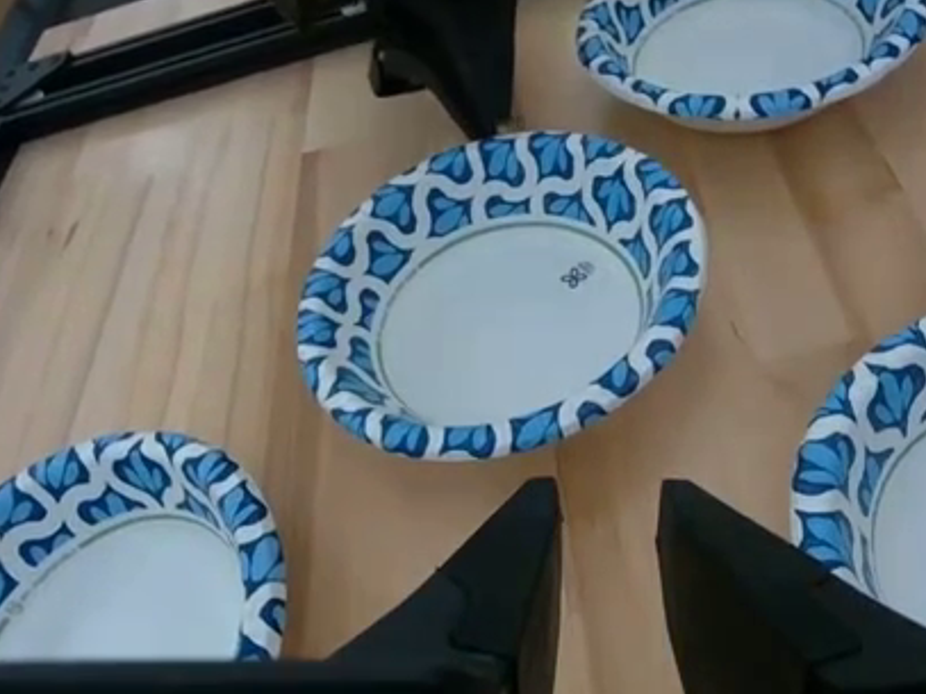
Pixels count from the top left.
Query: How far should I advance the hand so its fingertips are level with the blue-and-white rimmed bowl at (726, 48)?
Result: 37.2 cm
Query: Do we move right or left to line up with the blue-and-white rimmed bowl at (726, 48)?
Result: right
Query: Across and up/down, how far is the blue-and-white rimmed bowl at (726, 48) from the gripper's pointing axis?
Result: 8.6 cm to the right; 9.5 cm up
